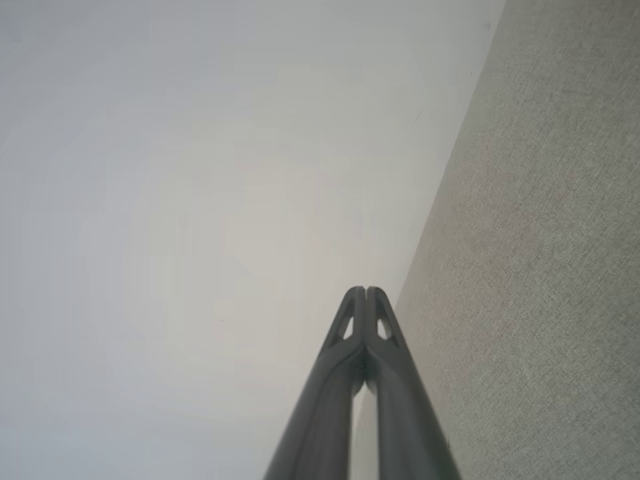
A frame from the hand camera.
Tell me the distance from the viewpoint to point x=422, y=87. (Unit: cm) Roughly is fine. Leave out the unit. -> 50
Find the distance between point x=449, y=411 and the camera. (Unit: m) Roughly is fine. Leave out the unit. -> 0.25
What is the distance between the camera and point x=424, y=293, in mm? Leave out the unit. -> 349
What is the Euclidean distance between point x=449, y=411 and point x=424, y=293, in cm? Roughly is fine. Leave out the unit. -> 13
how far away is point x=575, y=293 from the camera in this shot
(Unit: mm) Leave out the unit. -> 147
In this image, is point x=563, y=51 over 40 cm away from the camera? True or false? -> false
